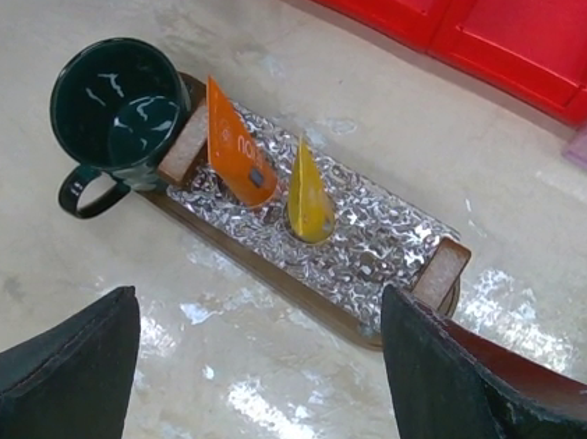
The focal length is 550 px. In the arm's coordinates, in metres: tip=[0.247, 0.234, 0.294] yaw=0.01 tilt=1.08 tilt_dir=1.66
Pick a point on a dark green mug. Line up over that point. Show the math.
Dark green mug: pixel (120, 99)
Spot straight below the gripper: (318, 326)
Offset right in the picture ≈ -0.142 m
Offset up in the picture ≈ 0.168 m
Picture right, in the arm's axes = (cos(yaw), sin(yaw)) = (cos(0.01), sin(0.01)) = (1.000, 0.010)
Picture up, in the arm's axes = (-sin(yaw), cos(yaw)) = (-0.010, 1.000)
Move = offset right × picture right + offset up × picture up = -0.142 × (1.000, 0.010) + 0.168 × (-0.010, 1.000) = (-0.144, 0.167) m
Goal = tip + move = (0.247, 0.234) + (-0.144, 0.167) = (0.103, 0.401) m
Length of the move = √((-0.144)² + 0.167²) = 0.221 m
Lined up to begin with (within 0.02 m)? 0.221 ≥ 0.02, so no
